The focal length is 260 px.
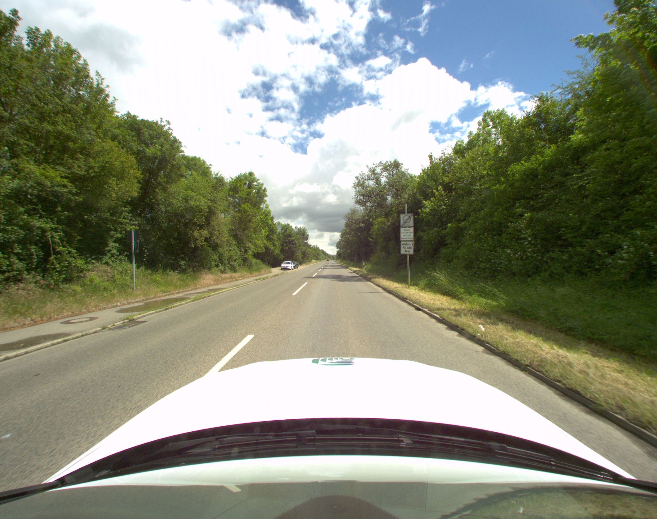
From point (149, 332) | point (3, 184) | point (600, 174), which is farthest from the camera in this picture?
point (3, 184)

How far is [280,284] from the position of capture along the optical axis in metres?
16.9

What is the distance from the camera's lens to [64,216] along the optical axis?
10.1 meters

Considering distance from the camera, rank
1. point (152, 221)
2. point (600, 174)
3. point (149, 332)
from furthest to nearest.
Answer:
point (152, 221) → point (600, 174) → point (149, 332)

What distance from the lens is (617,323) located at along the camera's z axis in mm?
4537

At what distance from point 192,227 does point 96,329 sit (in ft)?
41.2

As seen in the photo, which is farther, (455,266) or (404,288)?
(455,266)

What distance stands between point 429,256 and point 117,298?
17406 millimetres

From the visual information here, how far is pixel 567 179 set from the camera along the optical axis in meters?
8.28

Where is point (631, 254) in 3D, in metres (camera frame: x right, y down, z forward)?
(6.76, -0.11, 5.84)

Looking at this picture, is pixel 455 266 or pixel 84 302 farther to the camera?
pixel 455 266

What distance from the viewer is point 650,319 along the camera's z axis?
4596 mm

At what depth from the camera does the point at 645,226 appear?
612 centimetres

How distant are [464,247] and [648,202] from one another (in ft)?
19.9

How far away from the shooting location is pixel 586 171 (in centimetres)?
756

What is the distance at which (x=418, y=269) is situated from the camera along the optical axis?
18738 millimetres

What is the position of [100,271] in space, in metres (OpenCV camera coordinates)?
(-10.63, 0.55, 12.33)

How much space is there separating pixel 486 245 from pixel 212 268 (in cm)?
1987

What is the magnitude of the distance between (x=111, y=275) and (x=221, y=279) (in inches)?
340

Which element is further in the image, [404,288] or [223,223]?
[223,223]

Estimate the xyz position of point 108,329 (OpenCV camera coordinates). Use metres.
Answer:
(-5.68, 1.79, 6.83)

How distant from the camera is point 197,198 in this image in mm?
17619

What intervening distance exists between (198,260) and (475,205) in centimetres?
1867
